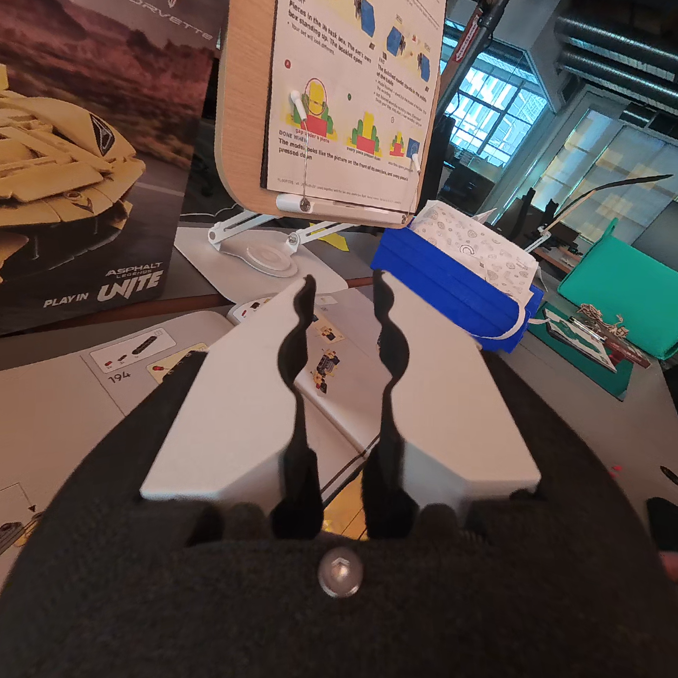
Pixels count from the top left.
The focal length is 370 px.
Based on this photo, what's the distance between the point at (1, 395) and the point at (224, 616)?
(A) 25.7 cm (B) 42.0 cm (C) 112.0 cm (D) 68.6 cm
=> (A)
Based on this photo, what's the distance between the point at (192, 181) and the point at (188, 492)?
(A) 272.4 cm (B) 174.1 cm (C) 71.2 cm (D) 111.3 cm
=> (A)
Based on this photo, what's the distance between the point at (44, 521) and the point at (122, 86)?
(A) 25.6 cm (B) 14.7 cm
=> (A)
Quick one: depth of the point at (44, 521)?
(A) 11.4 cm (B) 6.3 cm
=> (B)
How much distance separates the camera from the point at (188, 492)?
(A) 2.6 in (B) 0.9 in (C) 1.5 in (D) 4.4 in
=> (A)
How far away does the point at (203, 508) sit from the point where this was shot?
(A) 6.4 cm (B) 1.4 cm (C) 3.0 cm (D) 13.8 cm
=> (A)
